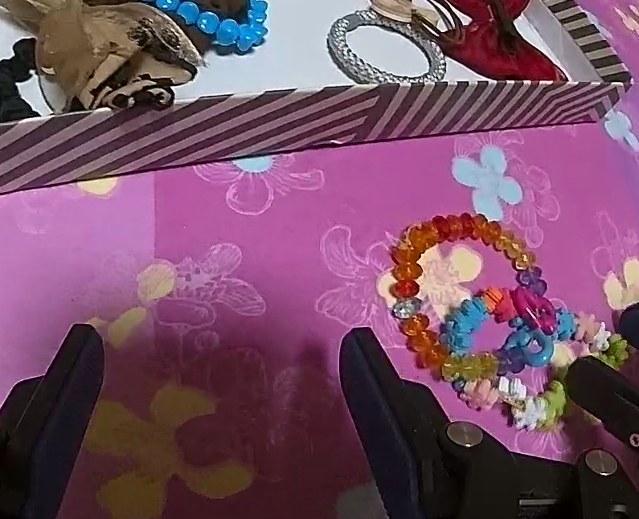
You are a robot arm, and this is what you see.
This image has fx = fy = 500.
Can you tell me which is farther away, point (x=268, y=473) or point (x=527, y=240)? point (x=527, y=240)
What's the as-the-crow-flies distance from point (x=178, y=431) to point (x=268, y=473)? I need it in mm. 29 millimeters
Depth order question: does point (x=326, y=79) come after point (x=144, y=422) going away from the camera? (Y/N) Y
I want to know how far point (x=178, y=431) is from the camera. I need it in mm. 134 millimeters
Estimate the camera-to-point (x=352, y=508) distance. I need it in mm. 139 millimeters
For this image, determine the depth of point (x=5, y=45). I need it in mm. 167 millimeters
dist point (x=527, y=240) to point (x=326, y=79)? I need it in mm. 112 millimeters
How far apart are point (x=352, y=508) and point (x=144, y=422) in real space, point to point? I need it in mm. 69 millimeters
